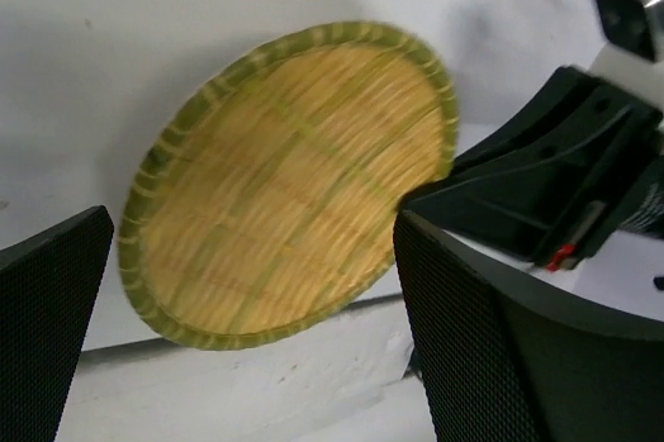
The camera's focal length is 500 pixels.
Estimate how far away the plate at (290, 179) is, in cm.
22.2
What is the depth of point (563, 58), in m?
0.460
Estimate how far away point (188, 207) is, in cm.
20.7
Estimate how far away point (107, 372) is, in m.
0.262
